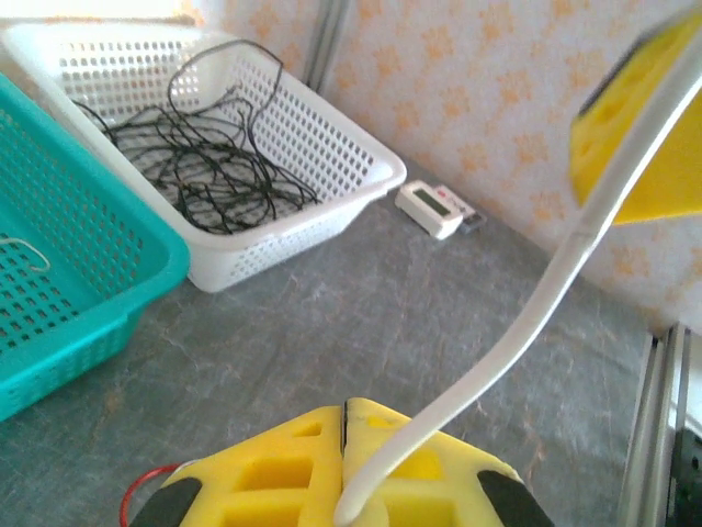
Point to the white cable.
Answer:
(516,329)

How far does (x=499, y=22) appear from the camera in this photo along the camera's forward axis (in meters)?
0.61

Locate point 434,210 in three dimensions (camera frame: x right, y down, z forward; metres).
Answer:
(0.119, -0.072, 0.576)

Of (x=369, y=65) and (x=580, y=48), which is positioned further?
(x=369, y=65)

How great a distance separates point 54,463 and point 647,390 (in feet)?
1.93

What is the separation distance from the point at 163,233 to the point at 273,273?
0.16 m

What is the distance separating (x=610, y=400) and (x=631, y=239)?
0.27 metres

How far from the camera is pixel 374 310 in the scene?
0.45 meters

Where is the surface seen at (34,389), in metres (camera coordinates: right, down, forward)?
(-0.193, 0.077, 0.264)

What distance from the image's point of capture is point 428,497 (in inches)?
2.28

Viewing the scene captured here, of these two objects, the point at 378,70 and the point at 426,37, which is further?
the point at 378,70

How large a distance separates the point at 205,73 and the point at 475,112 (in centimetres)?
40.8

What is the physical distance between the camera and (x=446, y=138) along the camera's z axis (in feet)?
2.38

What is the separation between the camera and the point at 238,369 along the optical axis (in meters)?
0.35

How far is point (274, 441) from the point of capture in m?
0.07

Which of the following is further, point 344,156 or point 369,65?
point 369,65

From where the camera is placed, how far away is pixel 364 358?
0.40 m

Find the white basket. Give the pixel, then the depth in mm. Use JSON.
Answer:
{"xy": [340, 176], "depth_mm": 503}

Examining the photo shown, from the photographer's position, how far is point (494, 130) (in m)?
0.67
